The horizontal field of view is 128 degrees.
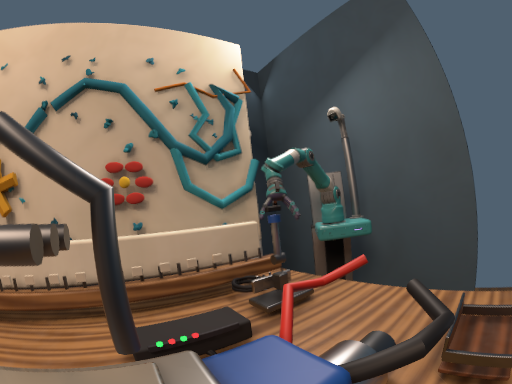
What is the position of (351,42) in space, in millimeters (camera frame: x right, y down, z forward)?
(757, -1184, 1446)

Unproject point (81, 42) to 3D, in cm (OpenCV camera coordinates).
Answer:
(-92.9, -79.5, 78.7)

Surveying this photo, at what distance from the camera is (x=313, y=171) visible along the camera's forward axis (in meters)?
1.120

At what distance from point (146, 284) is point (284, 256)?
0.519 m

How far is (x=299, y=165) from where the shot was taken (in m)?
1.107

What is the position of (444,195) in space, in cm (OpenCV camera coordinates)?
(110.5, 2.1, 103.2)

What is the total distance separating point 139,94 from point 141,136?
228mm

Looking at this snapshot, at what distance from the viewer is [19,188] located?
612 mm

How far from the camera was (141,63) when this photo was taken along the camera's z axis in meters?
0.981

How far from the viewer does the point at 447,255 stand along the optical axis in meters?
1.003

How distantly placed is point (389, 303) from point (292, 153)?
0.719 m

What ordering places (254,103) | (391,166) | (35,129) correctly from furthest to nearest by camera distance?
(254,103)
(391,166)
(35,129)

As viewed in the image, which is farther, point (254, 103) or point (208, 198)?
point (254, 103)

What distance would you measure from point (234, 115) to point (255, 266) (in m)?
0.806

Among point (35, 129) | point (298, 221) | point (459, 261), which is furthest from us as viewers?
point (298, 221)

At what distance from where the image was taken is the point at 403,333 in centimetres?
41.0

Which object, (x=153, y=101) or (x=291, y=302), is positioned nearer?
(x=291, y=302)

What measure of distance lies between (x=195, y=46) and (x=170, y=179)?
2.747ft

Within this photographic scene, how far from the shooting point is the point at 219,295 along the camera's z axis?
3.015 feet

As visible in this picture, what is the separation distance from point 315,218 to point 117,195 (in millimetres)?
1140

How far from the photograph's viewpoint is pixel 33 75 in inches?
25.31

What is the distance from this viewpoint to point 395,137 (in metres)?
1.286

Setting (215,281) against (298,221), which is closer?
(215,281)
